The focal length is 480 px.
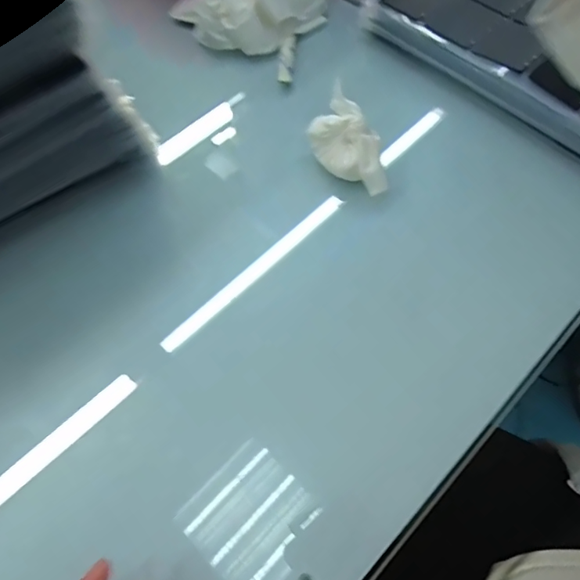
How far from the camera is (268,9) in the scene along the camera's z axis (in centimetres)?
45.7

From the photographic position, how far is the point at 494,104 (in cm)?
40.7

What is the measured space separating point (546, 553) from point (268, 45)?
19.20 inches

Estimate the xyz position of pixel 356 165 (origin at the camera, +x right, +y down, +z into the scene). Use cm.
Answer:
(5.1, -9.5, 36.9)

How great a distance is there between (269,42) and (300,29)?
4.0 centimetres

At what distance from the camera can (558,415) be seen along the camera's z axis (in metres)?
0.697

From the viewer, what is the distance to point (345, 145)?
373 mm

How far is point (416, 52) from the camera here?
437 millimetres

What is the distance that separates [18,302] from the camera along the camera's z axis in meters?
0.544

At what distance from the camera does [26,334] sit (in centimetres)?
56.0

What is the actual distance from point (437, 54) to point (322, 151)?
14.5 cm

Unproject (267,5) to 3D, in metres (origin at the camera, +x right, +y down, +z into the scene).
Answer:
(-0.021, -0.264, 0.456)

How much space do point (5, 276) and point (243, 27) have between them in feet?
1.165

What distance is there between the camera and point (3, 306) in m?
0.528

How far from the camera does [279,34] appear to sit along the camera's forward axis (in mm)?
462

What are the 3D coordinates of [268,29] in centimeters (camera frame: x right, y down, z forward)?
(-1.9, -24.3, 45.8)
